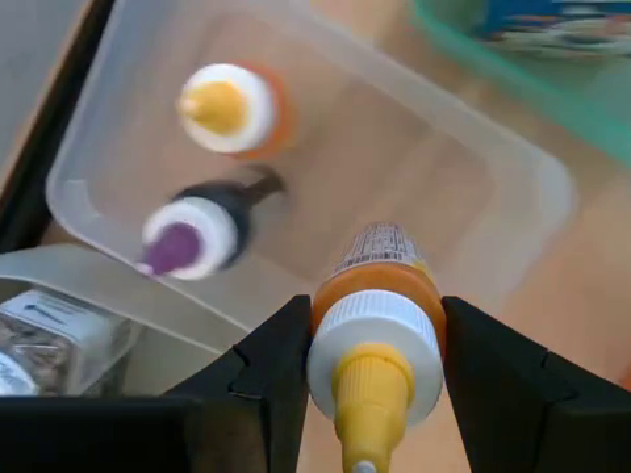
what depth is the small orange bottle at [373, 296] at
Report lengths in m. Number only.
0.09

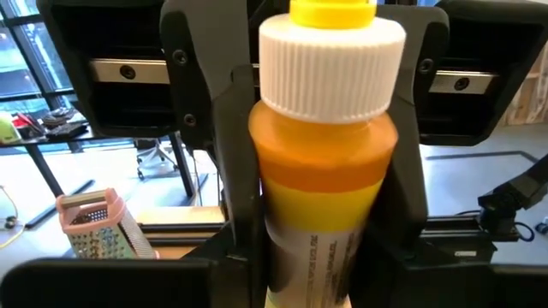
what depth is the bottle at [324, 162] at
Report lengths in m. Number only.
0.05

